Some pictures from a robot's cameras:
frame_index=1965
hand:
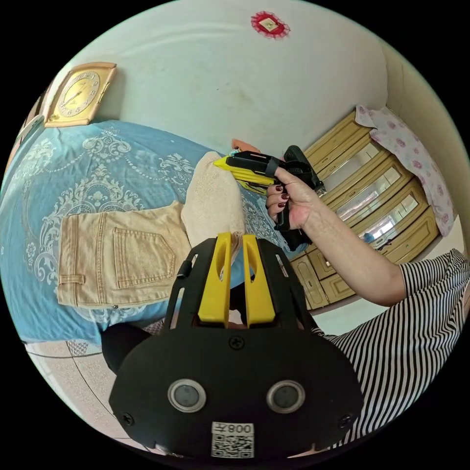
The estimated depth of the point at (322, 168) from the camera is 1.76m.
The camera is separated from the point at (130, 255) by 0.36m.
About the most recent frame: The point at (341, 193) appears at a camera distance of 1.70m.
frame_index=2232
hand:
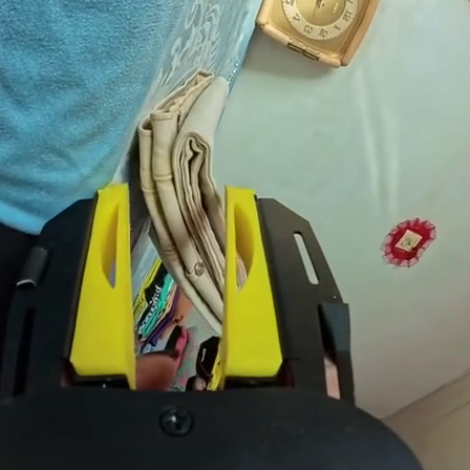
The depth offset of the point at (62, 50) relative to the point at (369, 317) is -2.16m.
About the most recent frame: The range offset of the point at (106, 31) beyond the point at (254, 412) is 0.08m.
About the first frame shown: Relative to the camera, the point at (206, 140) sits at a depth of 1.24m.
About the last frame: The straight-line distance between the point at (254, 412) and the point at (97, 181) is 0.22m.
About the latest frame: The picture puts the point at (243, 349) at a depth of 0.07m.
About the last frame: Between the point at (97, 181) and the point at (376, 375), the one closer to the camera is the point at (97, 181).
